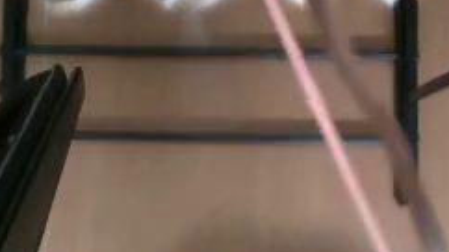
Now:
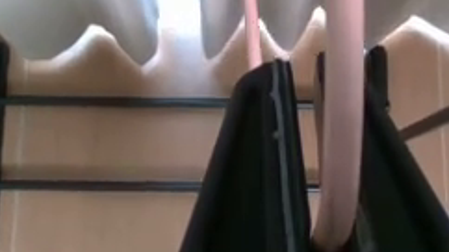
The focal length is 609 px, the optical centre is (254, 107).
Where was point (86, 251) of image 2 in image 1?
[109, 201]
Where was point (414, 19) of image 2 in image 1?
out of view
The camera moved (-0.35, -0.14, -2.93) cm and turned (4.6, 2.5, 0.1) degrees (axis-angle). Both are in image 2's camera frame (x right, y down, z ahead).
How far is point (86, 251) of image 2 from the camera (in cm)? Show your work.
Match in image 1: (109, 201)
Lens distortion: small
Without the rotation = (109, 201) rotated by (-4.6, -2.5, -0.1) degrees = (78, 253)
Shift in x = 78 - 86 = -8 px, too small to triangulate
Depth by eye: about 114.9 cm
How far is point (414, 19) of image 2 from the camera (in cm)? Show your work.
Match in image 1: out of view, so can't triangulate
Depth by eye: about 127.6 cm
